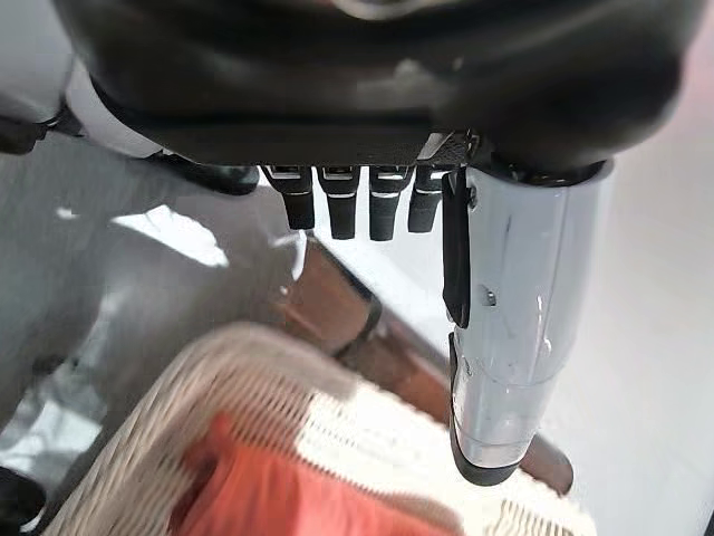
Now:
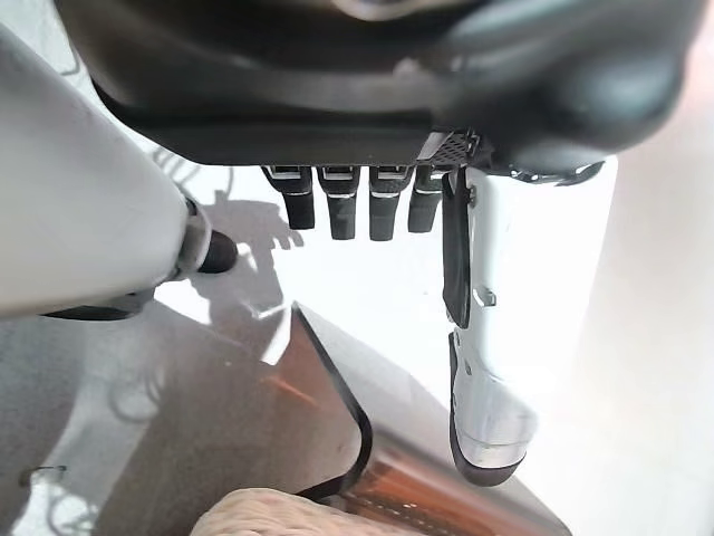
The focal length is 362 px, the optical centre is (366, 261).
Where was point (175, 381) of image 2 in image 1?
[189, 293]
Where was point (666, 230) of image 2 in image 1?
[692, 217]
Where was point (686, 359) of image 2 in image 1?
[697, 349]
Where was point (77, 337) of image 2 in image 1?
[97, 237]
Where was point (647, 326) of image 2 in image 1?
[661, 311]
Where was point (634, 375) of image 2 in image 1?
[641, 358]
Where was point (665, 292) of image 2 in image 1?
[683, 279]
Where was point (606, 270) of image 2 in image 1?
[625, 249]
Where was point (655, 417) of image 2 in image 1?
[658, 402]
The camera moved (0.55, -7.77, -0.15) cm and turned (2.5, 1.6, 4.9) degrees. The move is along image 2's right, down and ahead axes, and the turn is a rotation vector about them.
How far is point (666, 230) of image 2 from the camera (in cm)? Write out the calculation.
Match in image 1: (692, 217)
Lens distortion: small
With the camera's turn undone = (692, 217) rotated by (-2.5, -1.6, -4.9) degrees = (668, 207)
Disparity in y = 207 - 230 = -23 px
Pixels from centre = 207 - 261 = -54 px
Depth = (focal length · move down - pixels from centre · move ahead) / disparity = (362 · (-7.77) - (-54) · (-0.15)) / (-23) = (-2812.74 - 8.1) / (-23) = -2820.84 / (-23) = 122.6 cm
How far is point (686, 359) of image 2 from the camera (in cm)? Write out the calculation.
Match in image 1: (697, 349)
Lens distortion: small
With the camera's turn undone = (697, 349) rotated by (-2.5, -1.6, -4.9) degrees = (689, 336)
Disparity in y = 336 - 359 = -23 px
Pixels from centre = 336 - 261 = 75 px
Depth = (focal length · move down - pixels from centre · move ahead) / disparity = (362 · (-7.77) - 75 · (-0.15)) / (-23) = (-2812.74 - (-11.25)) / (-23) = -2801.49 / (-23) = 121.8 cm
